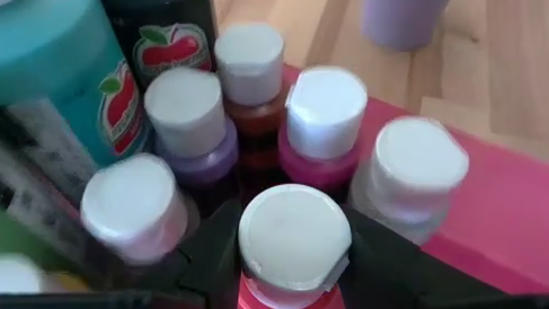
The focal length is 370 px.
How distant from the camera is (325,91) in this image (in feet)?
0.409

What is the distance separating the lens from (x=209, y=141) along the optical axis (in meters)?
0.130

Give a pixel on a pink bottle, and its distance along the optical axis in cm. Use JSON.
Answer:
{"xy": [286, 285], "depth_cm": 7.9}

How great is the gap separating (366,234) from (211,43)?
10.1 centimetres

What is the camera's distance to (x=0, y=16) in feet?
0.282

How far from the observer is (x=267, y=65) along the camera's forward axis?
0.136 meters

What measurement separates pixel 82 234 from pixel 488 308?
0.470 ft

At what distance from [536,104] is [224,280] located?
266mm

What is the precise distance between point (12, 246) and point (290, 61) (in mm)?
224

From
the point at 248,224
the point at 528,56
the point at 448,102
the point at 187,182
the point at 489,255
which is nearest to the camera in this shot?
the point at 248,224

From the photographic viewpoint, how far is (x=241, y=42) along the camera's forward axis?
0.461 ft

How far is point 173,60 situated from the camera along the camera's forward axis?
0.139 m

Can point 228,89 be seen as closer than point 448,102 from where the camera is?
Yes

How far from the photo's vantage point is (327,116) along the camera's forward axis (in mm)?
119

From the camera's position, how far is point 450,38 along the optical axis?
0.295m

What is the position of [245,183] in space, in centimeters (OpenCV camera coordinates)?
(-1.5, 1.5, 18.7)

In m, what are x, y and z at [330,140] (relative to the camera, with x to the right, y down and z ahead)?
(0.019, -0.005, 0.124)

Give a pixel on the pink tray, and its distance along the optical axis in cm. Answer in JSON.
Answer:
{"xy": [521, 219], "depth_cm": 16.9}

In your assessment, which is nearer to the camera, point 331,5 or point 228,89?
point 228,89
